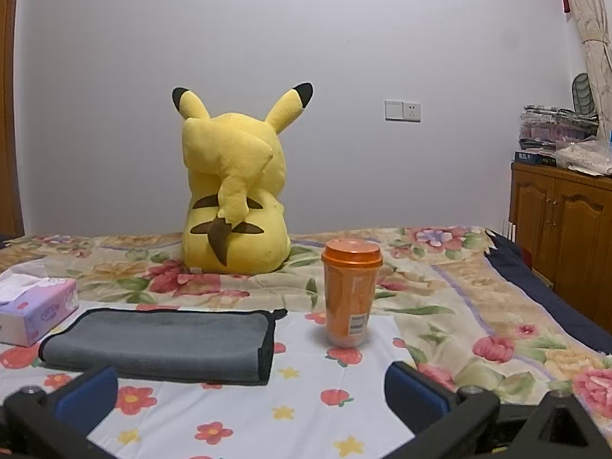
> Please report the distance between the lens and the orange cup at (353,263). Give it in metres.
Around 0.490 m
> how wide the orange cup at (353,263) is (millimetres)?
Around 64 mm
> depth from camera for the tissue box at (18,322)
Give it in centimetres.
Around 50.6 cm
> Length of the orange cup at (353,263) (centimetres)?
Around 14.3 cm
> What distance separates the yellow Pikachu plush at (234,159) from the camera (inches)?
Around 31.0 in
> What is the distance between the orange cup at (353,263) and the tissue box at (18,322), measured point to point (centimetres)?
Around 46.7 cm
